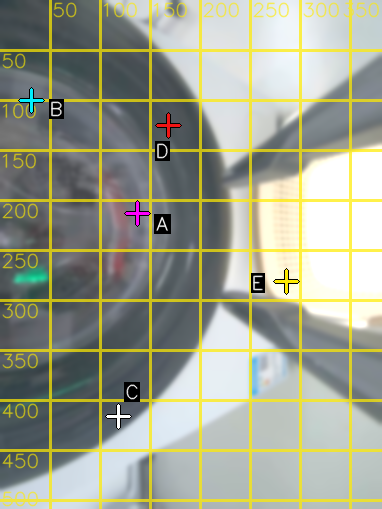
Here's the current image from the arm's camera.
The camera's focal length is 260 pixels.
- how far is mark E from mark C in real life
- 0.306 m.
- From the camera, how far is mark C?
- 0.255 m.
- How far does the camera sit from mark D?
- 0.290 m.
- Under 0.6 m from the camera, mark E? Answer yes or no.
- Yes.
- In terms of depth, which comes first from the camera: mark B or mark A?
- Mark B.
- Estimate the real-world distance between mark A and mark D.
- 0.120 m.
